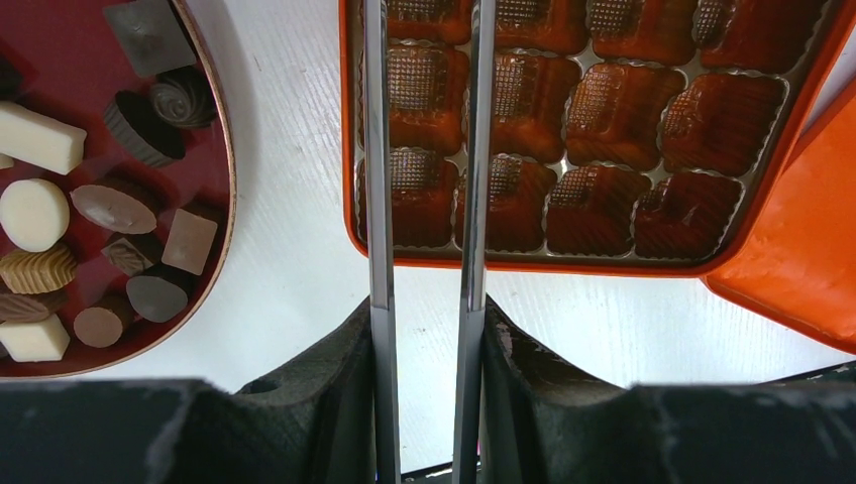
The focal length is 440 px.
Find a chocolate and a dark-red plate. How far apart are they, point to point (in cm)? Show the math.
Chocolate: pixel (113, 209), depth ≈ 21.4 cm
Dark-red plate: pixel (77, 71), depth ≈ 19.7 cm
Difference in the image plane ≈ 6.2 cm
Depth difference = 21.4 - 19.7 = 1.7 cm
Straight-line distance = √(difference in the image plane² + depth difference²) = √(6.2² + 1.7²) = 6.4 cm
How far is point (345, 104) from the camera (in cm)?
16.4
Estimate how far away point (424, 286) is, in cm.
27.3
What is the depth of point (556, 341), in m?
0.301
